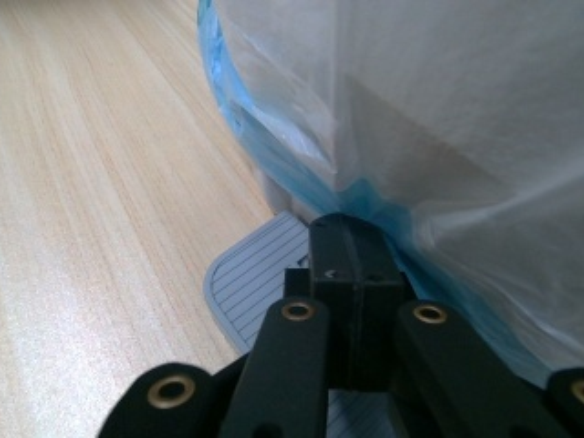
How far away from the viewer does the grey pedal at (256, 274) sit? -> 10.4 cm.
Who is nearer to the camera, pixel (385, 311) or pixel (219, 214)? -> Pixel (385, 311).
If I drew a straight line from pixel (338, 404) to the grey pedal at (256, 274), how long would it be? -> 3.7 cm.
How much distance separates the camera from pixel (338, 404)? -> 8.7 cm.
is pixel (53, 327) behind pixel (404, 387) depth-wise
(yes/no) -> Yes.
